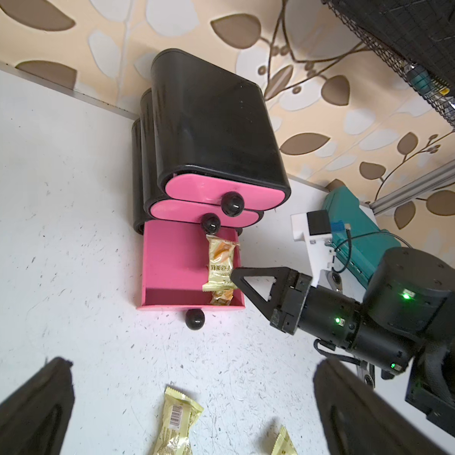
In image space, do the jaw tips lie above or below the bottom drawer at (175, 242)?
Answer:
Below
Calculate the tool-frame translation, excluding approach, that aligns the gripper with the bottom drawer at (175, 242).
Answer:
Left: 3.5 cm, then down: 13.1 cm
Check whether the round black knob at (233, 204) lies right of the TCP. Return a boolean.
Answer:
True
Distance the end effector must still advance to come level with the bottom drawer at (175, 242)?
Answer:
About 31.4 cm
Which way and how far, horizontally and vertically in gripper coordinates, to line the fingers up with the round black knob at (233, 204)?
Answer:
Right: 4.8 cm, then down: 3.6 cm
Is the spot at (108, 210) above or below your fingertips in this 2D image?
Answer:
Above
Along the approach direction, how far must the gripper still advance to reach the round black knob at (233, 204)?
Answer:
About 24.2 cm
